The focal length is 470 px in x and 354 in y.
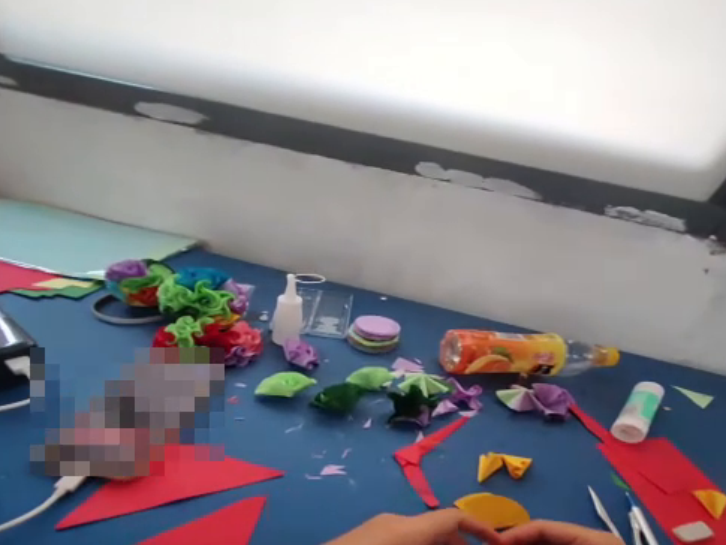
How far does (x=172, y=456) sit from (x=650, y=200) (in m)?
0.606

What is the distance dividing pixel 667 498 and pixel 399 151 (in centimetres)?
55.6

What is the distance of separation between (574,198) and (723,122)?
159 mm

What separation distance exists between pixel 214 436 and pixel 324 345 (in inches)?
7.46

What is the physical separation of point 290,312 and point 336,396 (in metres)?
0.135

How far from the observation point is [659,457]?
40.3 cm

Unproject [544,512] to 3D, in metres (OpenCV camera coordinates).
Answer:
(0.141, 0.242, 0.316)

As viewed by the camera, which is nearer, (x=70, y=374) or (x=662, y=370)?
(x=70, y=374)

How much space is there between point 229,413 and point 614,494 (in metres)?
0.343

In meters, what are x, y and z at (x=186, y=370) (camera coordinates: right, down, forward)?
(-0.167, 0.121, 0.435)

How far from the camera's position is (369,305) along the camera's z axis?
2.052ft

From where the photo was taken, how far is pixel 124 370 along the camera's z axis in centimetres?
43.1

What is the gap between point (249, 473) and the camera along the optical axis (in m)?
0.319

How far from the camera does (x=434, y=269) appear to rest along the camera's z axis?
26.39 inches

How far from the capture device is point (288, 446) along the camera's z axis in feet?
1.157

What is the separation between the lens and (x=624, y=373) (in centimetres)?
56.2

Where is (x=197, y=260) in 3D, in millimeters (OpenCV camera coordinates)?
(-232, -18, 698)

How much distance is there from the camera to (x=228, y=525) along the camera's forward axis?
0.904 feet

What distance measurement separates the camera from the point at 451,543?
255mm
